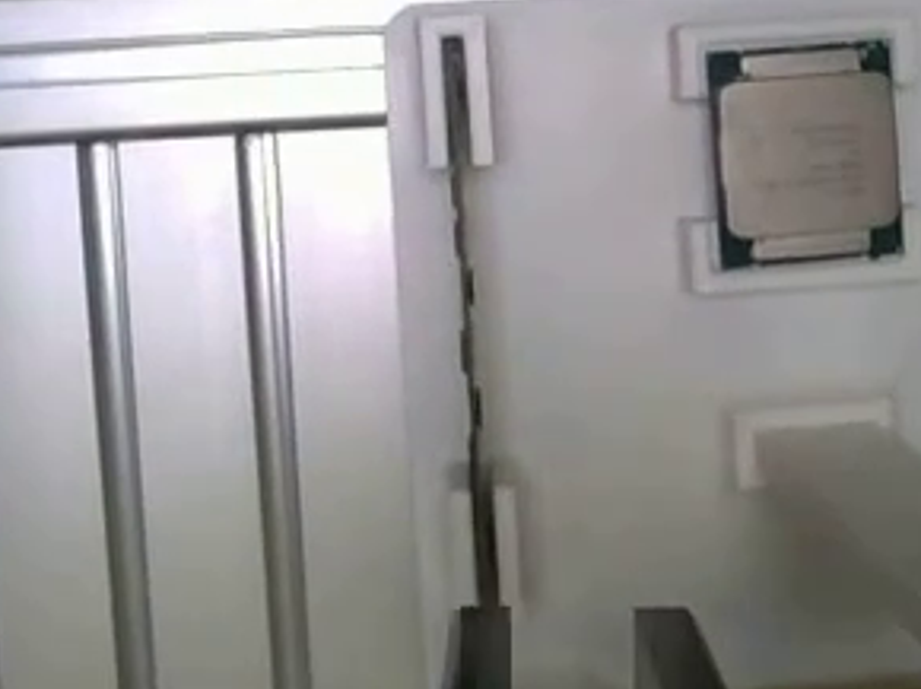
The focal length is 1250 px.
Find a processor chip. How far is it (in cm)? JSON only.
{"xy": [798, 115], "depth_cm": 29.7}
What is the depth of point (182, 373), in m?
0.32
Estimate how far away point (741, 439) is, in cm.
30.6
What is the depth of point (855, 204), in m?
0.30
